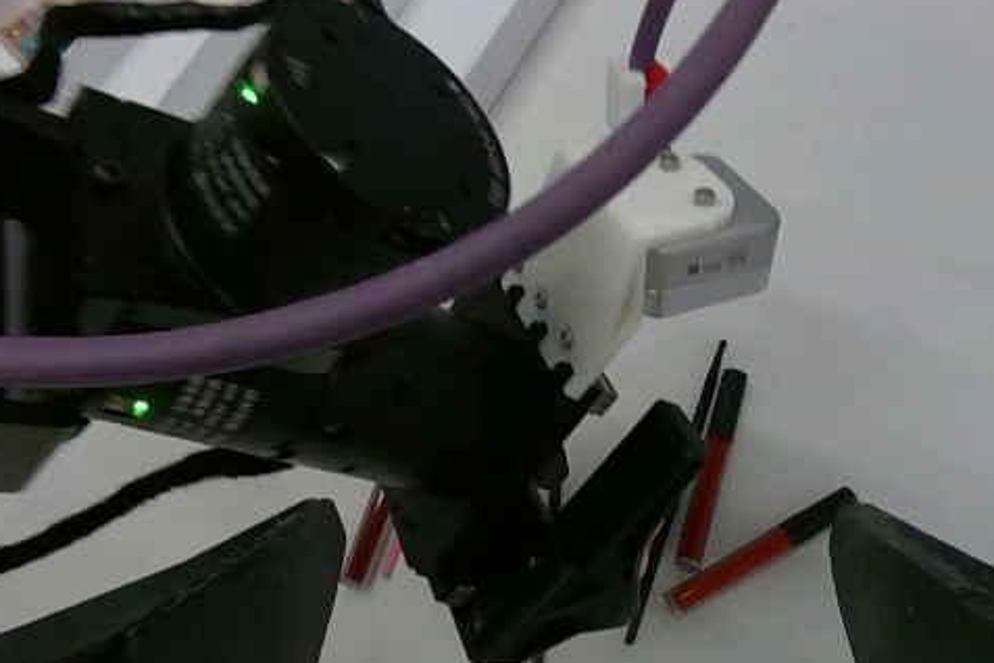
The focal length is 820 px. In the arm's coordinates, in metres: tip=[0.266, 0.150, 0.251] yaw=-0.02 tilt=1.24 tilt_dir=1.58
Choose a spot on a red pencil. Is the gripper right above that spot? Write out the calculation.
Red pencil: at (807, 522)
Where the gripper would land: (628, 649)
Offset right in the image ≈ 0.086 m
Offset up in the image ≈ 0.056 m
Image right, in the arm's axes = (cos(yaw), sin(yaw)) = (cos(-0.02), sin(-0.02)) = (1.000, -0.020)
Image up, in the arm's axes = (-sin(yaw), cos(yaw)) = (0.020, 1.000)
Move = offset right × image right + offset up × image up = 0.086 × (1.000, -0.020) + 0.056 × (0.020, 1.000) = (0.087, 0.054) m
Target = tip + move = (0.266, 0.150) + (0.087, 0.054) = (0.353, 0.204) m
Length of the move = √(0.087² + 0.054²) = 0.102 m
Lined up (within 0.02 m)? 0.102 ≥ 0.02, so no
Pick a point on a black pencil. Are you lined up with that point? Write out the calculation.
Black pencil: at (715, 370)
Where the gripper would land: (628, 649)
Offset right in the image ≈ 0.048 m
Offset up in the image ≈ 0.138 m
Image right, in the arm's axes = (cos(yaw), sin(yaw)) = (cos(-0.02), sin(-0.02)) = (1.000, -0.020)
Image up, in the arm's axes = (-sin(yaw), cos(yaw)) = (0.020, 1.000)
Move = offset right × image right + offset up × image up = 0.048 × (1.000, -0.020) + 0.138 × (0.020, 1.000) = (0.051, 0.137) m
Target = tip + move = (0.266, 0.150) + (0.051, 0.137) = (0.317, 0.287) m
Length of the move = √(0.051² + 0.137²) = 0.146 m
Lined up (within 0.02 m)? 0.146 ≥ 0.02, so no
